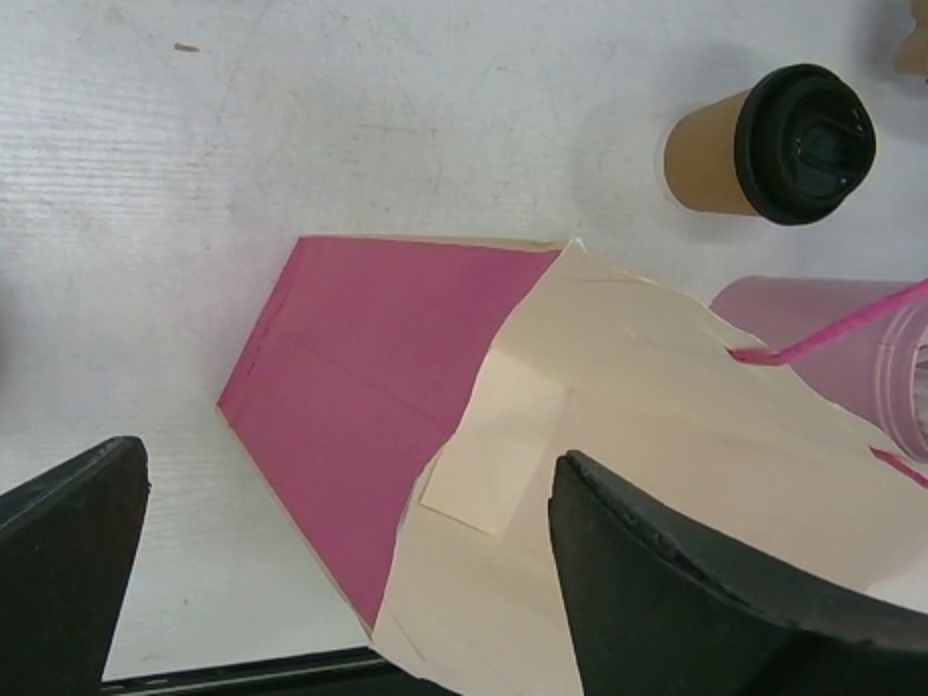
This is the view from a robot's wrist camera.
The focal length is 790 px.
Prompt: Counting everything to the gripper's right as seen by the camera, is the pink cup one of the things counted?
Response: yes

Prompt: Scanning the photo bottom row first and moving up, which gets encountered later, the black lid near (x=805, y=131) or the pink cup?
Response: the black lid

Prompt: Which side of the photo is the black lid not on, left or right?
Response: left

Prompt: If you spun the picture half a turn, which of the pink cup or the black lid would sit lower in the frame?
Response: the black lid

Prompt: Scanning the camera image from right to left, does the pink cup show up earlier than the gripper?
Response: yes

